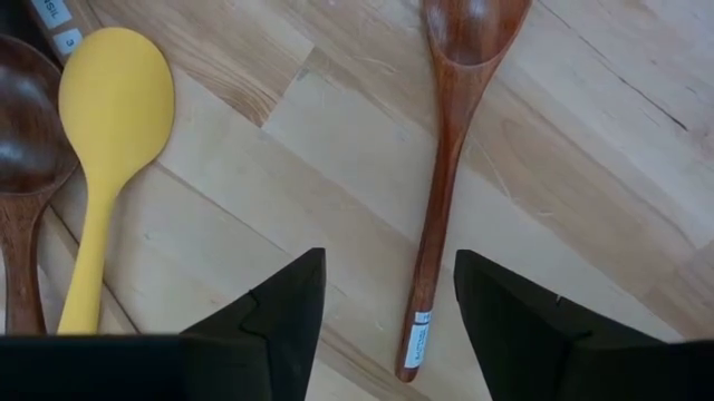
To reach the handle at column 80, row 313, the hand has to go left.
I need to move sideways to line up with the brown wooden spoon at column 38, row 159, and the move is 5.8 inches to the left.
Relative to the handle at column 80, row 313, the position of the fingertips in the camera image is higher.
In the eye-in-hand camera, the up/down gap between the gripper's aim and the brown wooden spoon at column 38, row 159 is 0.7 inches up.
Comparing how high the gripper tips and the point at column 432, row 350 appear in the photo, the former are higher.
